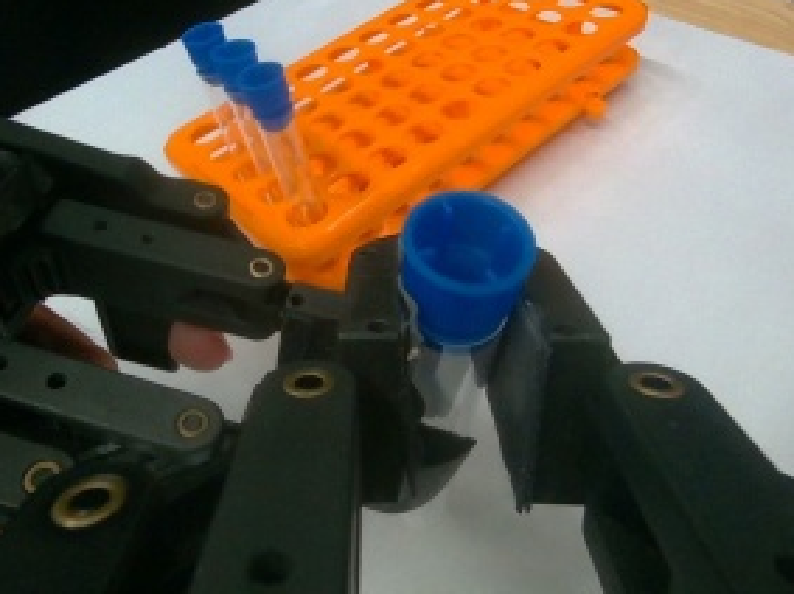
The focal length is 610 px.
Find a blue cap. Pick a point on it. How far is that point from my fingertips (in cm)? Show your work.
Where the fingertips would meet: pixel (434, 292), depth ≈ 11.2 cm
Blue cap: pixel (467, 242), depth ≈ 9.2 cm
Ahead = object depth - fingertip depth = 9.2 - 11.2 = -2.0 cm
Right of the fingertips ≈ 0.3 cm
Down from the fingertips ≈ -0.9 cm
Total distance = √(ahead² + right² + down²) = √((-2.0)² + 0.3² + (-0.9)²) = 2.2 cm
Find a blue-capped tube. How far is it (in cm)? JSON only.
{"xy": [265, 91], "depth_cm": 20.1}
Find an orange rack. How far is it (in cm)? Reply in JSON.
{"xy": [439, 93], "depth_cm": 30.2}
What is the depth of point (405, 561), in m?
0.202
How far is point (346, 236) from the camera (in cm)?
25.2
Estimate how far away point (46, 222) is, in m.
0.123
